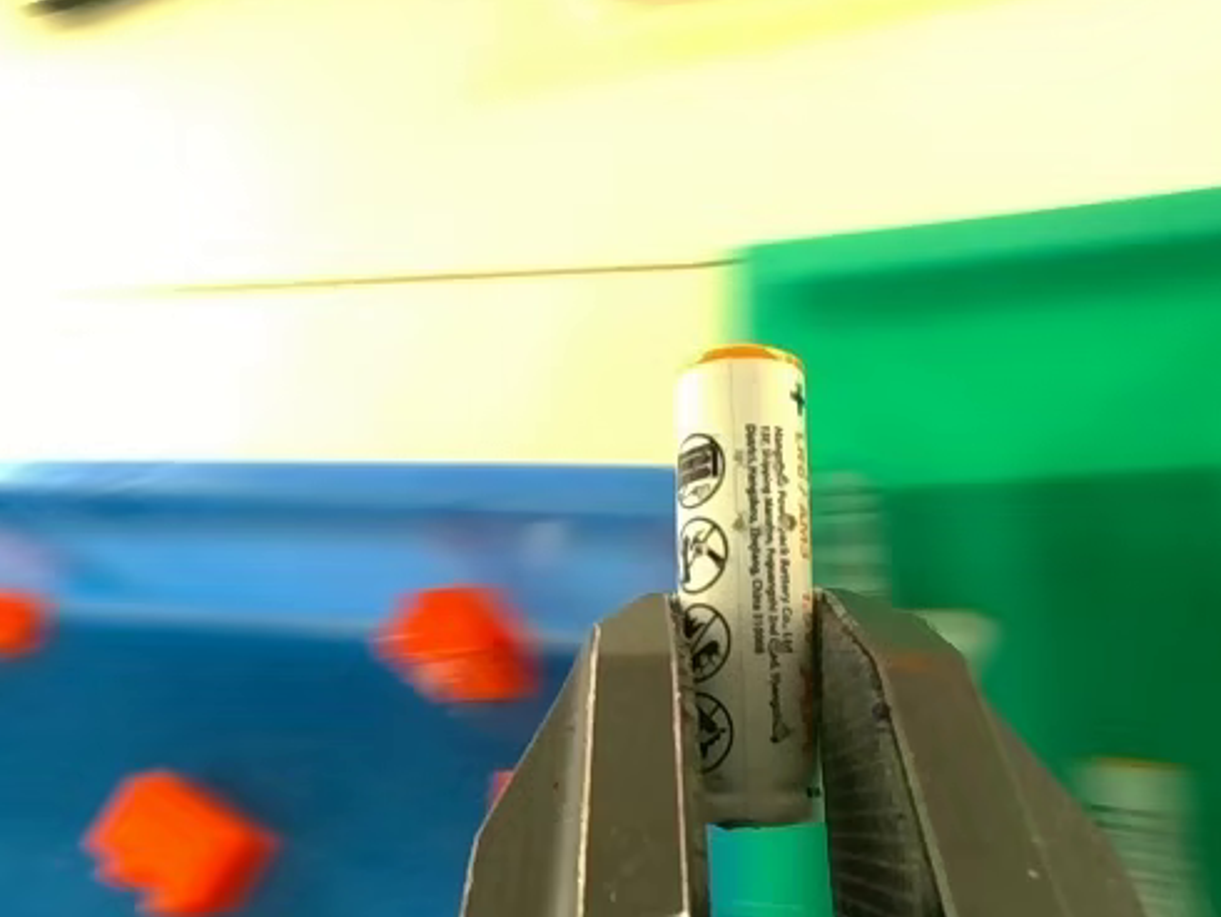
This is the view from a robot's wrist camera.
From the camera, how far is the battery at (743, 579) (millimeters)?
94 mm.

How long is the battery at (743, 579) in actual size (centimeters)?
5 cm.

